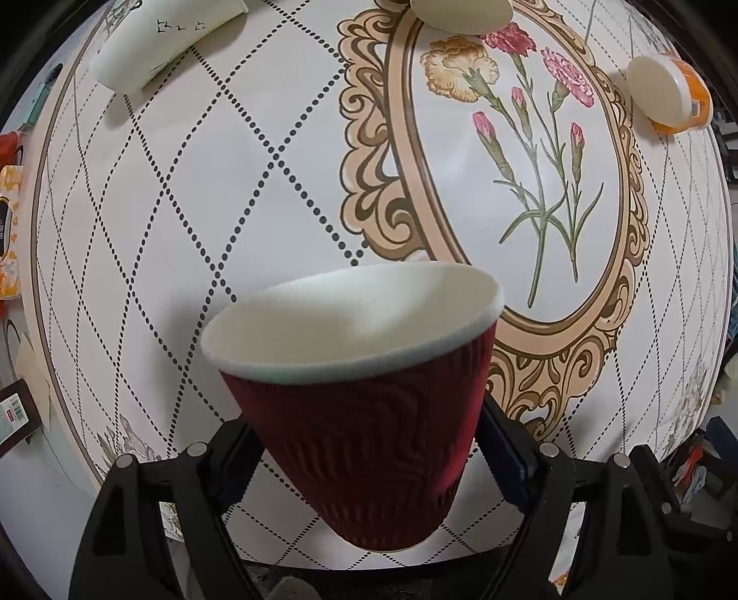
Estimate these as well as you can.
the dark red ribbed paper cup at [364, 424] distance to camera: 60 mm
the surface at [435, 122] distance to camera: 109 mm
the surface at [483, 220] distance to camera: 120 mm
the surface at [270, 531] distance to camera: 162 mm
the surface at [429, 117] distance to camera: 109 mm
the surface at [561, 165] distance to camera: 113 mm
